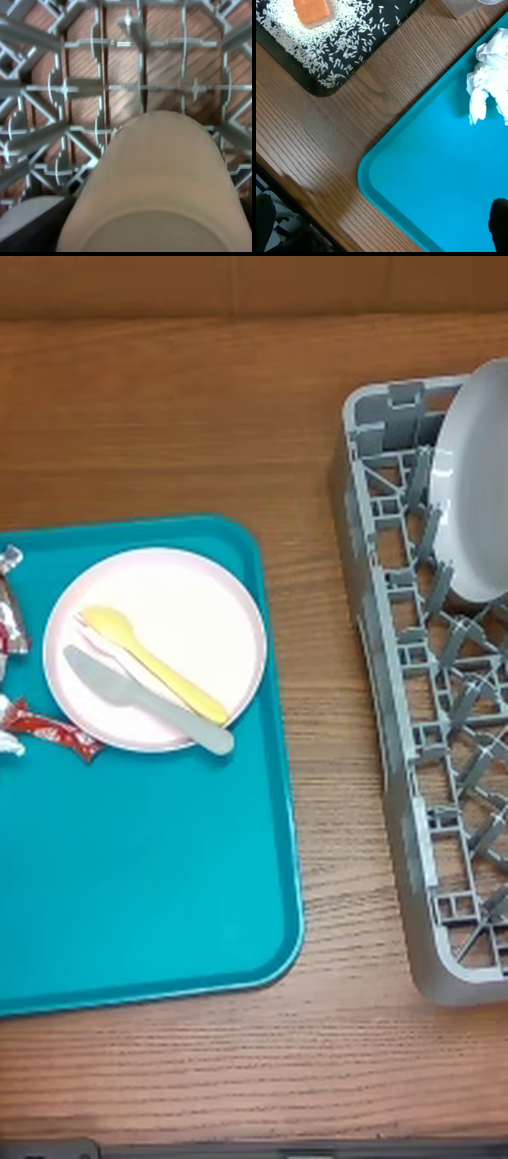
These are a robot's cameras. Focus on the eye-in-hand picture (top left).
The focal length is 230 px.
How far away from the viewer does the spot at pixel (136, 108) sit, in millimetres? 219
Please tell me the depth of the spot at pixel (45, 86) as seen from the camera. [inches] 8.3
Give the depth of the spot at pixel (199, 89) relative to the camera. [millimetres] 196
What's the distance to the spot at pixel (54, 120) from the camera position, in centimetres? 22.2
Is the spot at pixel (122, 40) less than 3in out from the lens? No
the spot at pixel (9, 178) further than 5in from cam Yes
